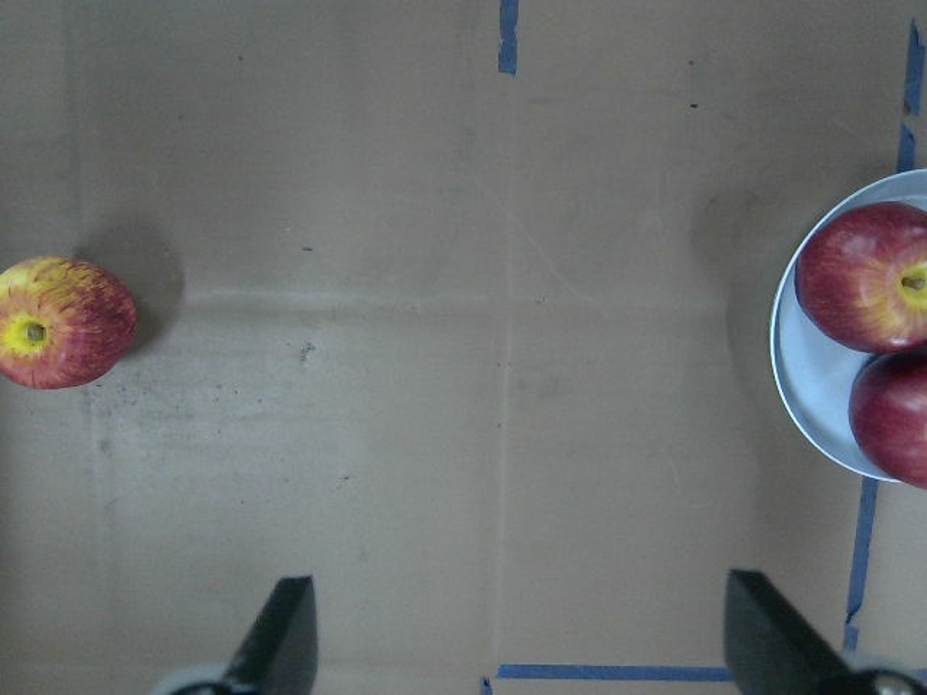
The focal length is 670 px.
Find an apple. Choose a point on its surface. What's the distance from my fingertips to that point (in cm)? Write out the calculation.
Where the fingertips would meet: pixel (516, 590), depth ≈ 16.0 cm
Apple: pixel (68, 317), depth ≈ 34.1 cm
Forward = object depth - fingertip depth = 34.1 - 16.0 = 18.1 cm
Right of the fingertips ≈ -21.3 cm
Down from the fingertips ≈ -7.3 cm
Total distance = √(forward² + right² + down²) = √(18.1² + (-21.3)² + (-7.3)²) = 28.9 cm
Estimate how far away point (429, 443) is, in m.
0.416
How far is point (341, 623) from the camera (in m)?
0.431
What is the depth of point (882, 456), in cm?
37.7
